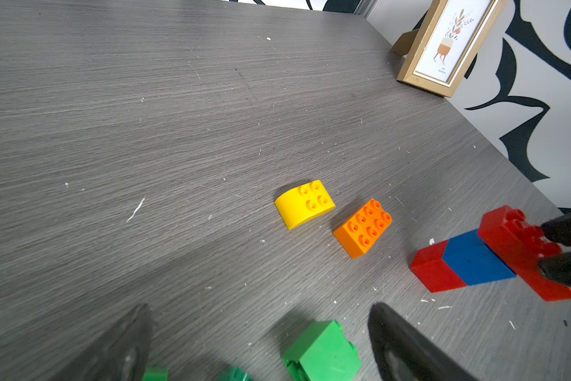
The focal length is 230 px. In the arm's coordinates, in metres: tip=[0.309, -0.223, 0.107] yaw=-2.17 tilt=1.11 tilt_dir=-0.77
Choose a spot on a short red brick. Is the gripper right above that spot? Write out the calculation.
Short red brick: pixel (431, 270)
Where the gripper would land: (217, 335)
Offset right in the image ≈ 0.214 m
Offset up in the image ≈ 0.055 m
Image right, in the arm's axes = (cos(yaw), sin(yaw)) = (cos(-2.17), sin(-2.17)) = (-0.564, -0.826)
Image up, in the arm's axes = (-sin(yaw), cos(yaw)) = (0.826, -0.564)
Move = offset right × image right + offset up × image up = 0.214 × (-0.564, -0.826) + 0.055 × (0.826, -0.564) = (-0.075, -0.208) m
New position = tip + move = (0.309, -0.223) + (-0.075, -0.208) = (0.234, -0.431) m
Distance to move = √((-0.075)² + (-0.208)²) = 0.221 m
Lined up (within 0.02 m)? 0.221 ≥ 0.02, so no
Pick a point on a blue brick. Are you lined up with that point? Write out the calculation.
Blue brick: pixel (474, 257)
Where the gripper would land: (217, 335)
Offset right in the image ≈ 0.212 m
Offset up in the image ≈ 0.054 m
Image right, in the arm's axes = (cos(yaw), sin(yaw)) = (cos(-2.17), sin(-2.17)) = (-0.564, -0.826)
Image up, in the arm's axes = (-sin(yaw), cos(yaw)) = (0.826, -0.564)
Move = offset right × image right + offset up × image up = 0.212 × (-0.564, -0.826) + 0.054 × (0.826, -0.564) = (-0.075, -0.206) m
New position = tip + move = (0.309, -0.223) + (-0.075, -0.206) = (0.234, -0.429) m
Distance to move = √((-0.075)² + (-0.206)²) = 0.219 m
Lined up (within 0.02 m)? 0.219 ≥ 0.02, so no
